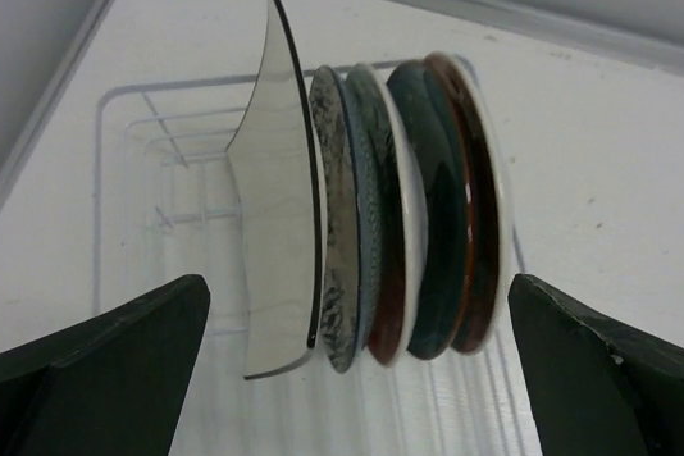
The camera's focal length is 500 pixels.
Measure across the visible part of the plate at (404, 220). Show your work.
Real span ~ 16.1 cm
Edges: (380, 78), (403, 351)
Span in the image = sqrt((403 - 380)**2 + (351 - 78)**2) = 274 px
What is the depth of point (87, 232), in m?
0.463
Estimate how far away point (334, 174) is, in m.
0.287
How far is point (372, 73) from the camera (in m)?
0.301
